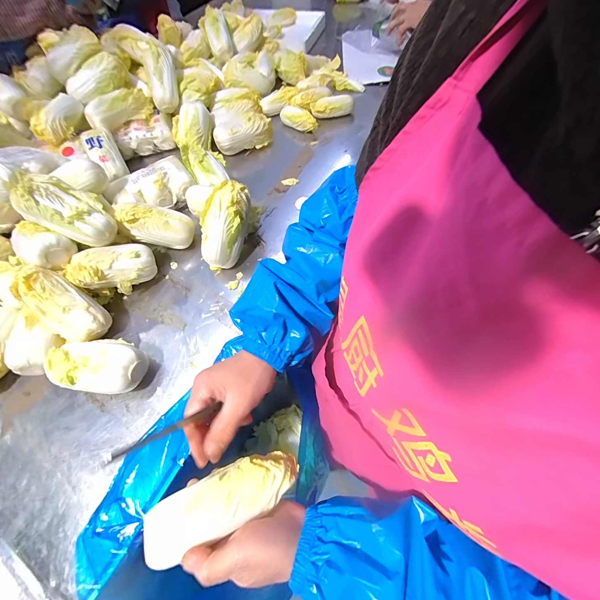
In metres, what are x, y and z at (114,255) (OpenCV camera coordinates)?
(-0.341, -0.081, 0.510)

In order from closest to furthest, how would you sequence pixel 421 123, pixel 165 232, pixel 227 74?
pixel 421 123 < pixel 165 232 < pixel 227 74

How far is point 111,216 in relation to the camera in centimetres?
51.7

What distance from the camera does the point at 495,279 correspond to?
0.118 m

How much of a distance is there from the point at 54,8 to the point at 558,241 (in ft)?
3.652

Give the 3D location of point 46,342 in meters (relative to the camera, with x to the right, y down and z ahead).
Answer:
(-0.426, 0.071, 0.467)

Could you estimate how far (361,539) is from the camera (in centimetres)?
22.1

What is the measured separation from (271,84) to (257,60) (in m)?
0.108

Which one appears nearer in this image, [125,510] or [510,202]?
[510,202]

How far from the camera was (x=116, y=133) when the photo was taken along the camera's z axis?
717 millimetres

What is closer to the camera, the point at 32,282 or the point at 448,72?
the point at 448,72

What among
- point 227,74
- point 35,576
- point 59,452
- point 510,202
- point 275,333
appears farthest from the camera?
point 227,74

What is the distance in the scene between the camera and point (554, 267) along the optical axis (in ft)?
0.339

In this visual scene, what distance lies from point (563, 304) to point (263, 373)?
24.4 centimetres

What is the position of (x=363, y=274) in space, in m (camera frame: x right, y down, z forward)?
(0.048, -0.019, 0.208)

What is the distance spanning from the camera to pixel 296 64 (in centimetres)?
85.6

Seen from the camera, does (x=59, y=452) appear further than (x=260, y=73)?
No

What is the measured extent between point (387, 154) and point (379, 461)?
0.274m

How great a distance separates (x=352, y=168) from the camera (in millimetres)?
330

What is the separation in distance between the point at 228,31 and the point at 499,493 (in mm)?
1301

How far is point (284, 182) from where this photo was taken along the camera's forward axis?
694 mm

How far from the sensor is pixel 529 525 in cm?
12.9

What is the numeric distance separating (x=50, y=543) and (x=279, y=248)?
57.2cm
